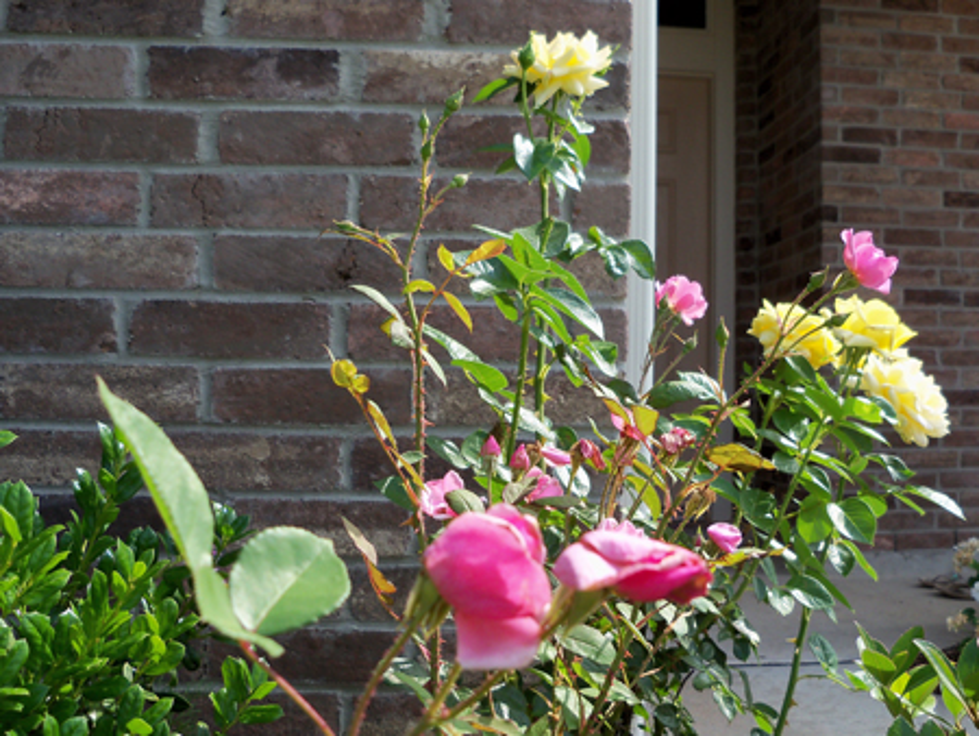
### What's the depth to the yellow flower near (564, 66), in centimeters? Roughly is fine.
approx. 98 cm

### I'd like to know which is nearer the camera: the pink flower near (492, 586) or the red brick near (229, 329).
the pink flower

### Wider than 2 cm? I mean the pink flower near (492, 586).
yep

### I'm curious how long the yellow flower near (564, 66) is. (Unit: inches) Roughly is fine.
approx. 3 in

